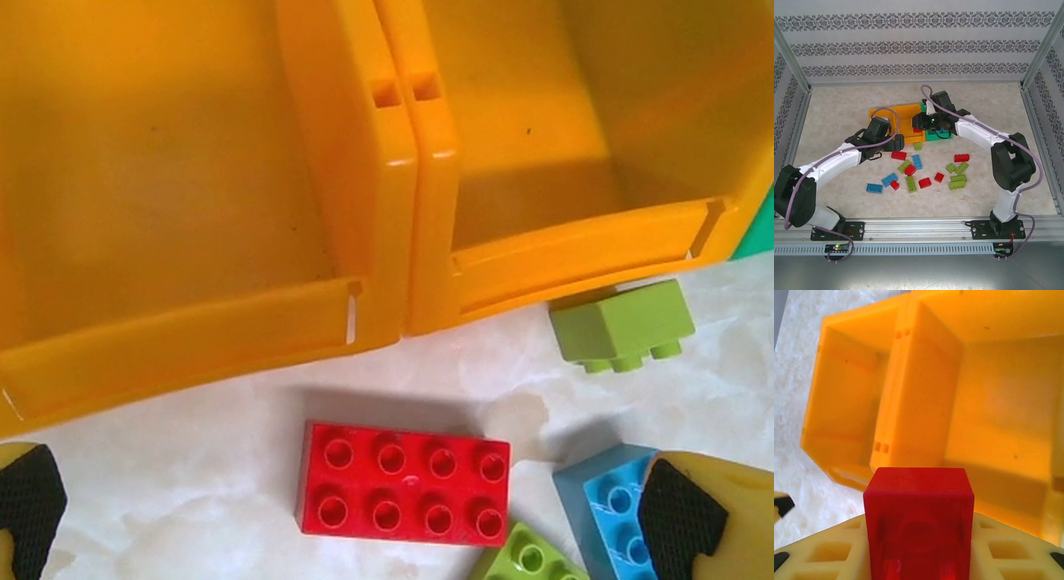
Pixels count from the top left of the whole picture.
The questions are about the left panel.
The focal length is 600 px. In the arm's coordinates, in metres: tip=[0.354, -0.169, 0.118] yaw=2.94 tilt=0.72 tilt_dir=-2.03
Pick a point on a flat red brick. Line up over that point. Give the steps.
Flat red brick: at (403, 481)
Where the gripper would land: (275, 439)
Gap right in the image ≈ 0.037 m
Gap up in the image ≈ -0.011 m
Image right, in the arm's axes = (cos(yaw), sin(yaw)) = (cos(2.94), sin(2.94)) = (-0.980, 0.200)
Image up, in the arm's axes = (-sin(yaw), cos(yaw)) = (-0.200, -0.980)
Move = gap right × image right + gap up × image up = 0.037 × (-0.980, 0.200) + (-0.011) × (-0.200, -0.980) = (-0.034, 0.018) m
Target = tip + move = (0.354, -0.169) + (-0.034, 0.018) = (0.320, -0.151) m
Length of the move = √((-0.034)² + 0.018²) = 0.038 m
Already lined up (within 0.02 m)? 0.038 ≥ 0.02, so no
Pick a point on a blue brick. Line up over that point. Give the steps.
Blue brick: at (607, 515)
Where the gripper would land: (275, 439)
Gap right in the image ≈ 0.105 m
Gap up in the image ≈ -0.023 m
Image right, in the arm's axes = (cos(yaw), sin(yaw)) = (cos(2.94), sin(2.94)) = (-0.980, 0.200)
Image up, in the arm's axes = (-sin(yaw), cos(yaw)) = (-0.200, -0.980)
Move = gap right × image right + gap up × image up = 0.105 × (-0.980, 0.200) + (-0.023) × (-0.200, -0.980) = (-0.098, 0.044) m
Target = tip + move = (0.354, -0.169) + (-0.098, 0.044) = (0.256, -0.125) m
Length of the move = √((-0.098)² + 0.044²) = 0.107 m
Already lined up (within 0.02 m)? 0.107 ≥ 0.02, so no
